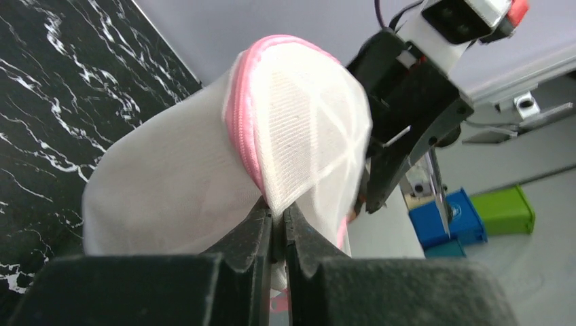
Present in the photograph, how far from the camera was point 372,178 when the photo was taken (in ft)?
0.86

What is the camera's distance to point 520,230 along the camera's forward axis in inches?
93.92

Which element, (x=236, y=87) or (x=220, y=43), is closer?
(x=236, y=87)

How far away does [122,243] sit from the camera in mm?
170

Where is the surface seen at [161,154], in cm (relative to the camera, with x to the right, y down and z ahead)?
(-6.6, -0.6, 15.9)

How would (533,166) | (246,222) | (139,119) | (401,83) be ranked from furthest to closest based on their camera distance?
(533,166)
(139,119)
(401,83)
(246,222)

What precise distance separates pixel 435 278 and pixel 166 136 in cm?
15.2

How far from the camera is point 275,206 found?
0.12 metres

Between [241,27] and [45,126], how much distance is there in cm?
44.9

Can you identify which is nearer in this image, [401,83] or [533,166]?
[401,83]

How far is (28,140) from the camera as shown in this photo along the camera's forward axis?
12.65 inches

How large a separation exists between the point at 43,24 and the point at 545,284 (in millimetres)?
2954

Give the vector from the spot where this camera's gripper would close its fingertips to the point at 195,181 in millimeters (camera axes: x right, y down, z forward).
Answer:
(-44, -9, 6)

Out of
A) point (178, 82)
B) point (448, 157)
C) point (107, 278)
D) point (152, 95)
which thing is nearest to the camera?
point (107, 278)

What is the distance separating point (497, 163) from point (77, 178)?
128.15 inches

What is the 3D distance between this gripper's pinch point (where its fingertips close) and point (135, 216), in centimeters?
8.3

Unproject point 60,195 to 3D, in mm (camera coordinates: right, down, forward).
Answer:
(-251, 33, 327)

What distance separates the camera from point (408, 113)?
0.854 ft

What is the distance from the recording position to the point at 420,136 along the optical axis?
0.796ft

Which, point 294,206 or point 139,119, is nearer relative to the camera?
point 294,206

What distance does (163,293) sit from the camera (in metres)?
0.03

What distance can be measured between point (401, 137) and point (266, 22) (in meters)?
0.50

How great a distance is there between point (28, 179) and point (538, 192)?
10.638 ft

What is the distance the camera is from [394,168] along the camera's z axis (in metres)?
0.24

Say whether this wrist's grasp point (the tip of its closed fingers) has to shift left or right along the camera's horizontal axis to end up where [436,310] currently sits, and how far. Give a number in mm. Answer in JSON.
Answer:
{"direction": "right", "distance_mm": 18}

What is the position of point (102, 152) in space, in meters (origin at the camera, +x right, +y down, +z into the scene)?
(-0.244, -0.018, 0.396)

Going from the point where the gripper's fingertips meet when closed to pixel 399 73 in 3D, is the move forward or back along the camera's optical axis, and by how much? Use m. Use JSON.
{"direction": "forward", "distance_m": 0.094}
